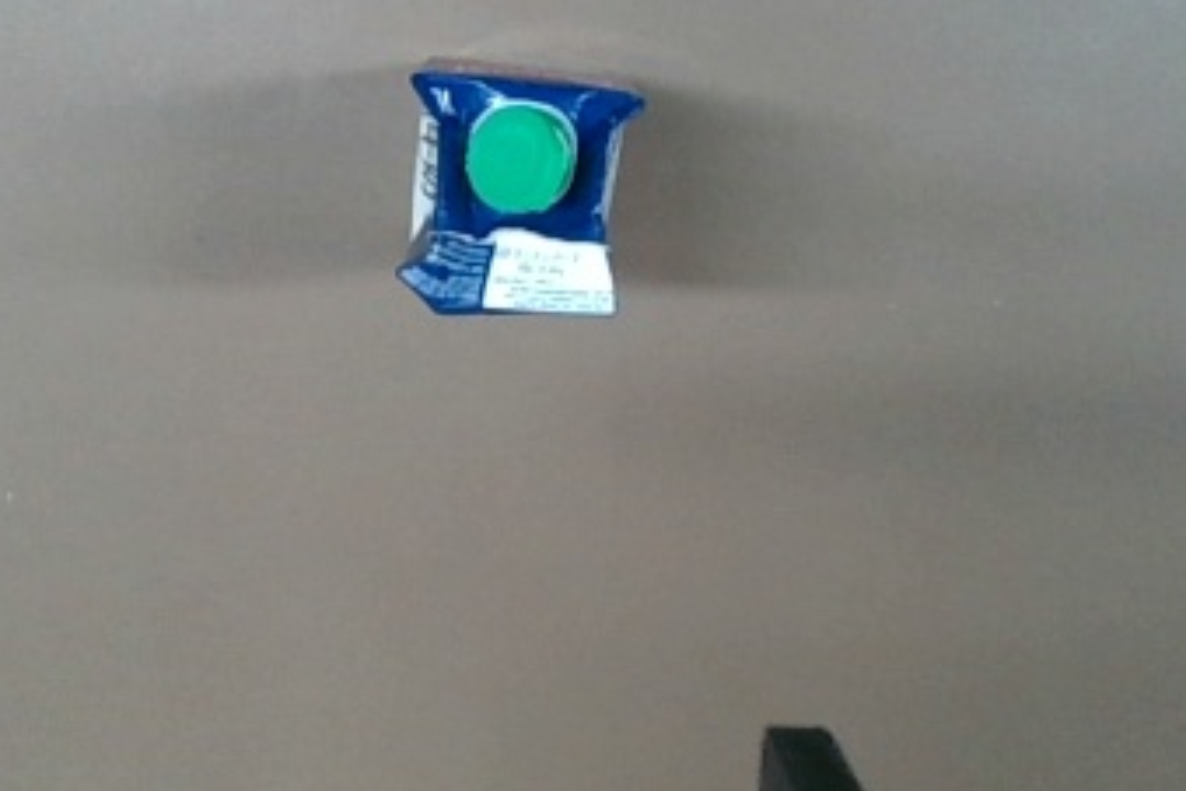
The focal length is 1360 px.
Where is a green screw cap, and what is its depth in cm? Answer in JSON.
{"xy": [519, 141], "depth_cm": 39.0}
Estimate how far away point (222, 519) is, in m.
0.634
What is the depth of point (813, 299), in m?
0.602
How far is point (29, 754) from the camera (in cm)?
66.1
